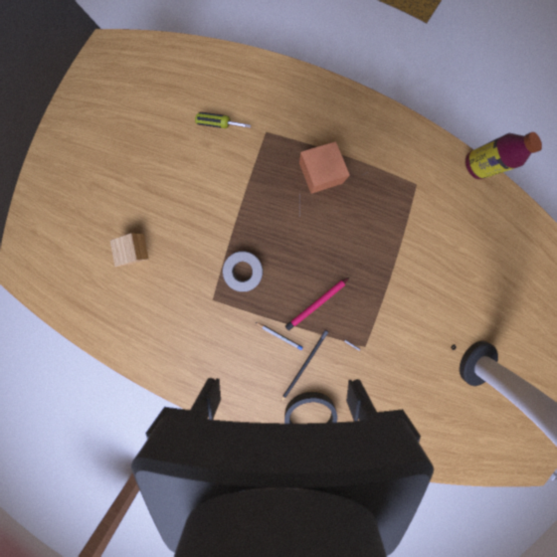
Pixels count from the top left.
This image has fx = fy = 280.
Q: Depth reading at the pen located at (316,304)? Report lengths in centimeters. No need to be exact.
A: 43 cm.
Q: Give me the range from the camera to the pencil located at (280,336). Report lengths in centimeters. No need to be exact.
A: 45 cm.
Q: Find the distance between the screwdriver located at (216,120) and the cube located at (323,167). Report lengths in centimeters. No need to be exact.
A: 19 cm.
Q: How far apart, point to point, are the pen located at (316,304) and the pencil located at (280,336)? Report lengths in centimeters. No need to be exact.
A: 8 cm.
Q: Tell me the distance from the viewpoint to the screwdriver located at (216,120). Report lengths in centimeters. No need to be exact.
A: 40 cm.
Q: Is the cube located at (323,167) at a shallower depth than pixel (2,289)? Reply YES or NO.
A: YES.
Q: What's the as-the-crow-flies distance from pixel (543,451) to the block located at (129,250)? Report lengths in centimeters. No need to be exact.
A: 120 cm.
